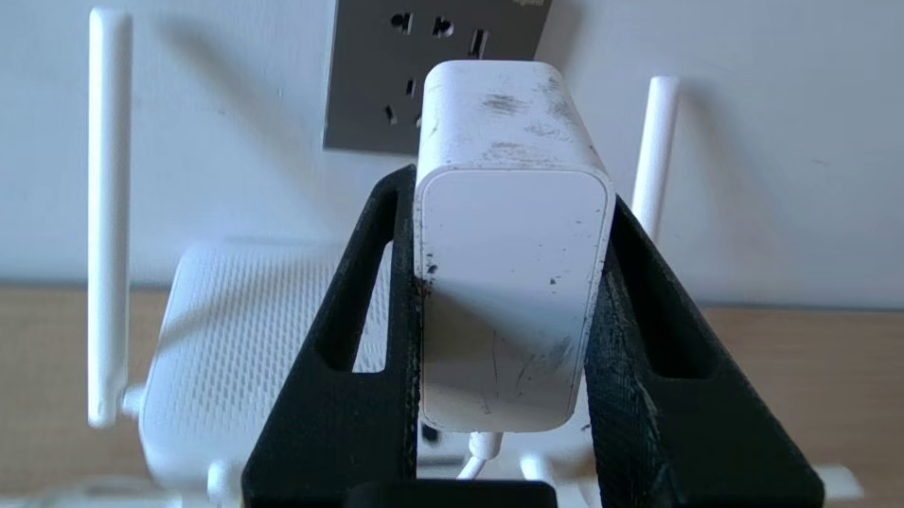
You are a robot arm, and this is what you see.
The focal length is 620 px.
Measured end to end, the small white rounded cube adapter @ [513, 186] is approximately 7 cm.
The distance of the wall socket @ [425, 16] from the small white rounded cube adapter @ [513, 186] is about 18 cm.
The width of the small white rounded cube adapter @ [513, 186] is 3 cm.
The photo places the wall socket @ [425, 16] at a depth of 26 cm.
